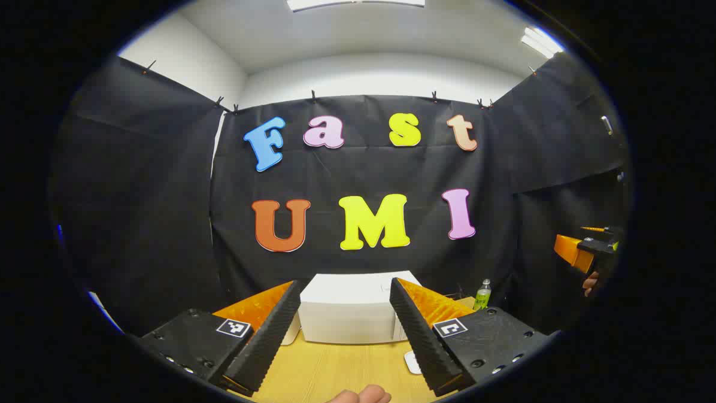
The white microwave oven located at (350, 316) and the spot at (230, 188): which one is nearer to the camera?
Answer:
white microwave oven located at (350, 316)
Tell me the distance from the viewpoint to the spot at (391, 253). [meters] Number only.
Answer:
0.888
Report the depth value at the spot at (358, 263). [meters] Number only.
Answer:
0.880
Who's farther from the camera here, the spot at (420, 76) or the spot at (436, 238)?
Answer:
spot at (420, 76)
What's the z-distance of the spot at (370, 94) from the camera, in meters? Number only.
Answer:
1.075
